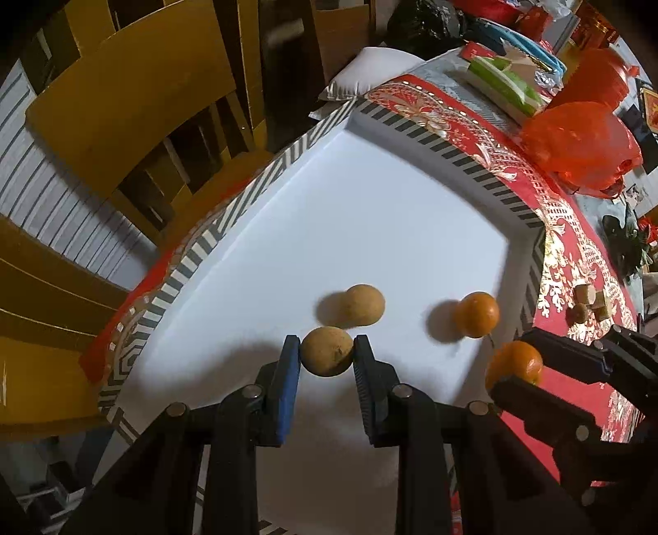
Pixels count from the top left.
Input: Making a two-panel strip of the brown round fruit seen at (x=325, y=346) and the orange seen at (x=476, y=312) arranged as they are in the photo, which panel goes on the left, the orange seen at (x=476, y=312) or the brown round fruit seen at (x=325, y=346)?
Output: The brown round fruit
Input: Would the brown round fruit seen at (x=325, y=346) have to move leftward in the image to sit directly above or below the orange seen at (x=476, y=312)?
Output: No
